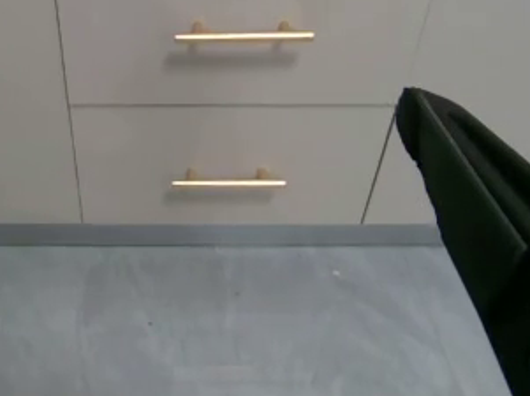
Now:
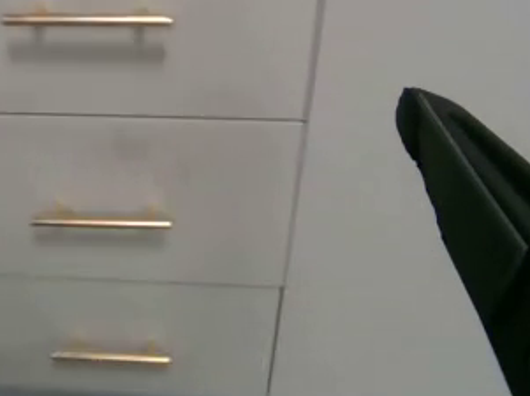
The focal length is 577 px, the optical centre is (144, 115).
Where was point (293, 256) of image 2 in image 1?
[414, 68]
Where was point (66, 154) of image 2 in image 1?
out of view
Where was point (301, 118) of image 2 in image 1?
out of view
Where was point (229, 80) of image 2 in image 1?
out of view
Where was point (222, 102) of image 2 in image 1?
out of view
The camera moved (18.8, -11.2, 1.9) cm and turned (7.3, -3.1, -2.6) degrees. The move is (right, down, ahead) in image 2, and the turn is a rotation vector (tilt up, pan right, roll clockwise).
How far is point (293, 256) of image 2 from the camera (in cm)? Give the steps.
Match in image 1: (414, 68)
Lens distortion: small
With the camera's turn undone = (414, 68) rotated by (-7.3, 3.1, 2.6) degrees = (453, 155)
Parallax in x = 453 - 293 = 160 px
Pixels from centre = 453 - 144 = 309 px
Depth = (focal length · move right - pixels from centre · move ahead) / parallax = (577 · 18.8 - 309 · 1.9) / 160 = (10847.6 - 587.1) / 160 = 10260.5 / 160 = 64.1 cm
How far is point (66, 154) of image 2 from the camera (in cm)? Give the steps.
Match in image 1: out of view, so can't triangulate
Depth by eye ≈ 59.0 cm
